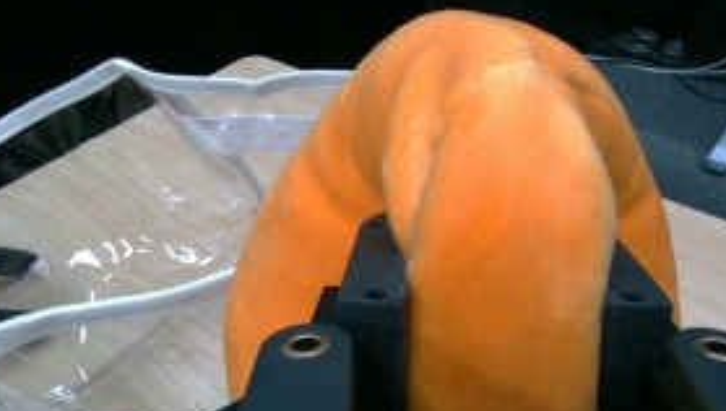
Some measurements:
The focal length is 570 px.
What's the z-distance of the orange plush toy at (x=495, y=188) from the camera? 7.1 cm
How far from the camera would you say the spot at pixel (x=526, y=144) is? 7.2 cm
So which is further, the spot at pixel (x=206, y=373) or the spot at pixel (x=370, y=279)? the spot at pixel (x=206, y=373)
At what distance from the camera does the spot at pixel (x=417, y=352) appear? 7.7 cm
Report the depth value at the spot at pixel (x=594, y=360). 7.2 cm
